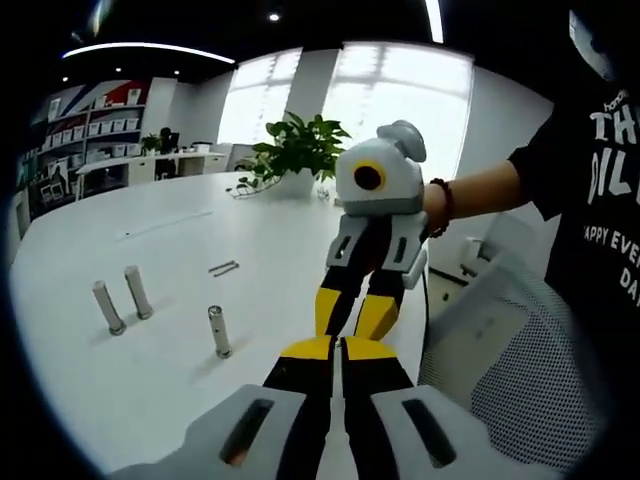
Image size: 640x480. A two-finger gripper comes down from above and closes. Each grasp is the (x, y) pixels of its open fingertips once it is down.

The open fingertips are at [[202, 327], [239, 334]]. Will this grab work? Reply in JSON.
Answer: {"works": true}

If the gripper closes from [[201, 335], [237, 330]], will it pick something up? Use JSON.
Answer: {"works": true}

